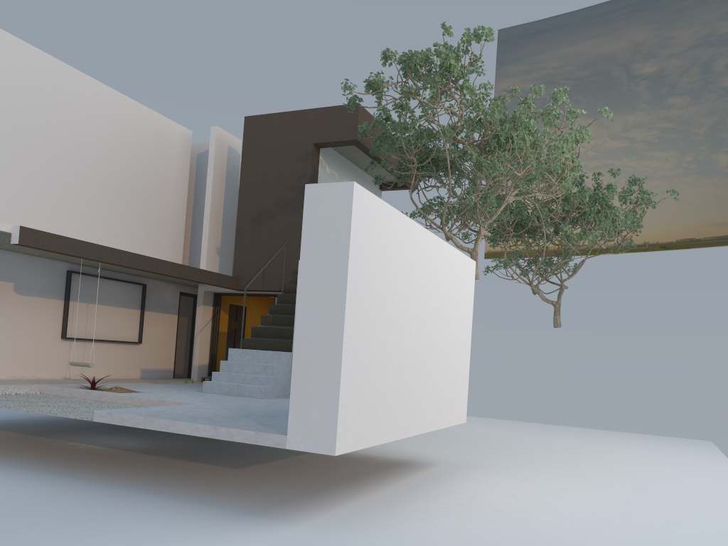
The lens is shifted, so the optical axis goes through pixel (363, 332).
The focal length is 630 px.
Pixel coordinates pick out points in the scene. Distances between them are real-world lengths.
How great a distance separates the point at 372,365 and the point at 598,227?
13.1 m

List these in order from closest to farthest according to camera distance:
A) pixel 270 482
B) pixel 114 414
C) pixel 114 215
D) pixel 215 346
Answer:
pixel 114 414
pixel 270 482
pixel 114 215
pixel 215 346

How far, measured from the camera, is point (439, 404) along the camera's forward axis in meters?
7.94

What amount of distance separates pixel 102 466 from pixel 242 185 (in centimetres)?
771

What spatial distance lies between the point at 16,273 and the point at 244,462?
579 cm

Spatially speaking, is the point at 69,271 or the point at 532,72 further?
the point at 532,72

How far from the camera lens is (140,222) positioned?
13370 mm

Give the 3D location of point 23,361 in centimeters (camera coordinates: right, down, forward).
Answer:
(-598, 51, 1103)

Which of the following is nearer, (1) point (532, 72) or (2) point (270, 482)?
(2) point (270, 482)

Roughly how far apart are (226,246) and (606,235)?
9.02 meters

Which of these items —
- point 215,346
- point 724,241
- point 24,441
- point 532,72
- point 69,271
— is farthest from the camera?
point 532,72

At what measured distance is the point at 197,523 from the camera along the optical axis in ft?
17.3

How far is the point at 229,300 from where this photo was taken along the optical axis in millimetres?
14968

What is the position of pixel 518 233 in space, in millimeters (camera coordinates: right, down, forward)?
(4012, -2563, 16287)

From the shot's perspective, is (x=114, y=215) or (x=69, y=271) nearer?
(x=69, y=271)

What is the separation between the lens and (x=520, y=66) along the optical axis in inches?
927

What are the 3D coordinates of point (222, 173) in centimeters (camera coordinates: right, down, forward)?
(-328, -368, 1451)

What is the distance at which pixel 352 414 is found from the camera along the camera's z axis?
5.60 meters

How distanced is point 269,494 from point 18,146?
26.6 feet

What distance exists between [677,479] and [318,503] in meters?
5.90

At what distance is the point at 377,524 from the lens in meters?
5.65

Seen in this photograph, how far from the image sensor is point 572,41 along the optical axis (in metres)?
22.5

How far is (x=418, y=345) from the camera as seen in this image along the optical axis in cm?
710
